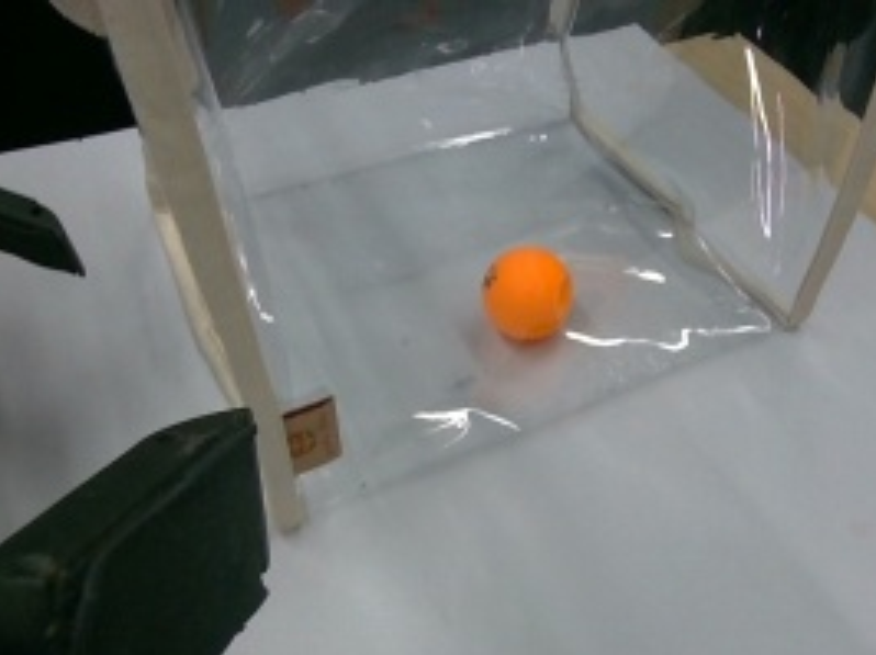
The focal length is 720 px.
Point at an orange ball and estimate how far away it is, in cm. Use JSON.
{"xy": [528, 291], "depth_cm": 29.8}
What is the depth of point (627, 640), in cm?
24.5
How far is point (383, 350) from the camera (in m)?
0.317
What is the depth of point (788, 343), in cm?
33.3
